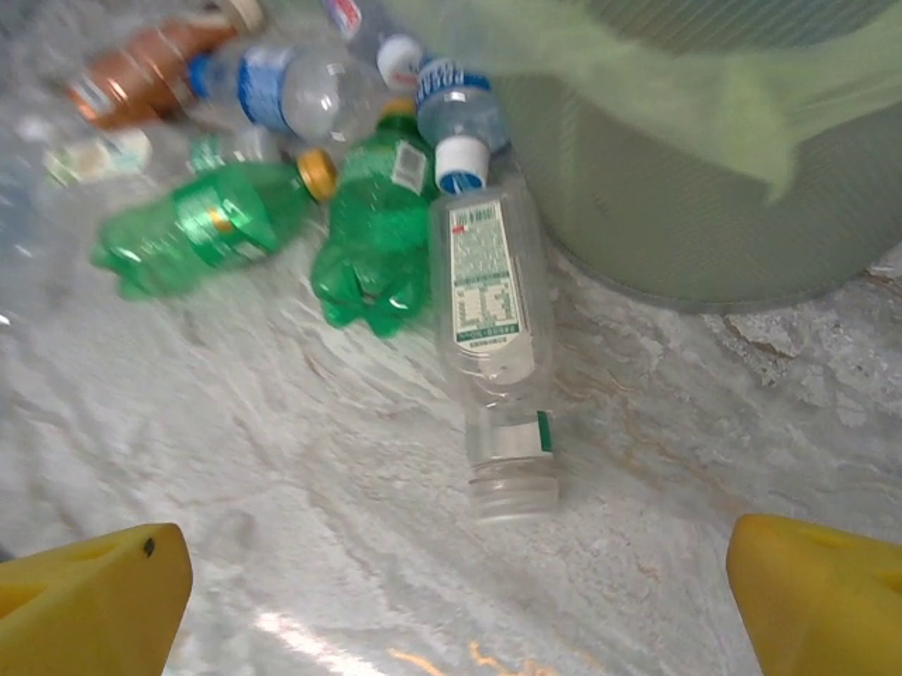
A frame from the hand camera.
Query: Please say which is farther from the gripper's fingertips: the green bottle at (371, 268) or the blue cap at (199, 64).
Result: The blue cap
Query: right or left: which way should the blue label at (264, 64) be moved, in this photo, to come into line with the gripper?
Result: Right
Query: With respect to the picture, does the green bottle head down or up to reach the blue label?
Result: Up
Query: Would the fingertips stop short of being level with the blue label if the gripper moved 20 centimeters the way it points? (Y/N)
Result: Y
